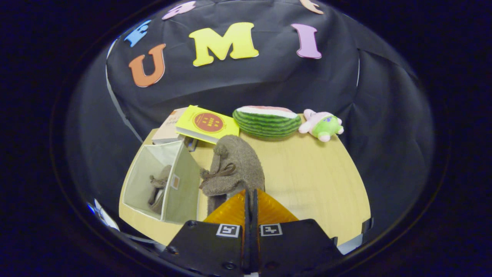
How far is the storage box seen at column 156, row 156 from me, looking through this camera, in cm? Tell me briefly.
Approximately 37.4 centimeters.
How long is the striped watermelon plush, as best you can tell, in cm? Tell me briefly.
About 26.6 centimeters.
Work out how far the yellow book is from the camera's viewpoint. Answer in cm. Tell me briefly.
The camera is 48.1 centimeters from the yellow book.
How far away does the striped watermelon plush sit from the point where this was shot, in cm? Tell me briefly.
I'd say 44.9 centimeters.
